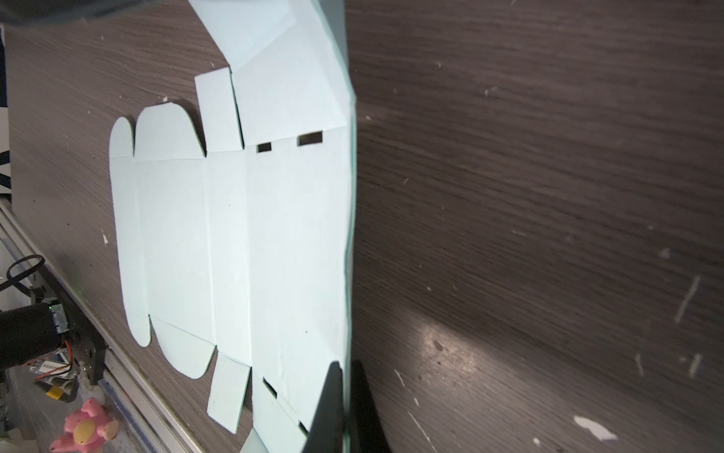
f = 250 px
Ranking the point at (553,47) and the point at (219,122) by depth, the farther comes out as the point at (219,122).
The direct distance between the point at (505,299) and the point at (219,122) works out to 19cm.
Measured from the camera, the point at (152,16) is 20cm away.
